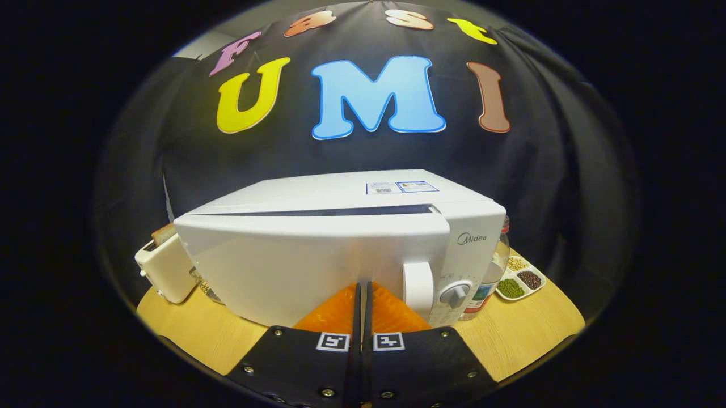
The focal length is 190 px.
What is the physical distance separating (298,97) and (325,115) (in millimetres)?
120

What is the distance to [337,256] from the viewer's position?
130 mm

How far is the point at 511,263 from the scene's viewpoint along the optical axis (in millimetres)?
343

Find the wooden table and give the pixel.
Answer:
(527, 323)

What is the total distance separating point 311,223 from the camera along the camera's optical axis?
12.9 cm

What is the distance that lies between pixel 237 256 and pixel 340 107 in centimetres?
45.2

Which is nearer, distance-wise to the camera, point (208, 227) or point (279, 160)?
point (208, 227)

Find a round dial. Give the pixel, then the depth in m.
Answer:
(455, 294), 0.164 m

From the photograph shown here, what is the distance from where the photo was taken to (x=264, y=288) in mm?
156

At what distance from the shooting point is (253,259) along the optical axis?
5.44 inches

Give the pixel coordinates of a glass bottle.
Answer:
(492, 272)

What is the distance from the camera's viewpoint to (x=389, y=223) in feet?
0.415

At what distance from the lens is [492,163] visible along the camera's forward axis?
0.445 m

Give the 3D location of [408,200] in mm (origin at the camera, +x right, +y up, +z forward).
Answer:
(36, 11, 164)

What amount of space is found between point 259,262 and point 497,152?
2.028ft

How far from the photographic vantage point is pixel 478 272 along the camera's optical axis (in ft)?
0.524

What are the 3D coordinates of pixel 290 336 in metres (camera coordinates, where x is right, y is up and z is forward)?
(-0.036, -0.066, 0.060)

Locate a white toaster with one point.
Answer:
(164, 266)

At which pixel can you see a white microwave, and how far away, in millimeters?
[340, 249], 127 millimeters

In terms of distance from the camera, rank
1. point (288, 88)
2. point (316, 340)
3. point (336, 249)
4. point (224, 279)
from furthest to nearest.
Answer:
point (288, 88) → point (224, 279) → point (336, 249) → point (316, 340)

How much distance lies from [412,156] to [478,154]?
204 mm

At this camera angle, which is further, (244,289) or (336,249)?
(244,289)
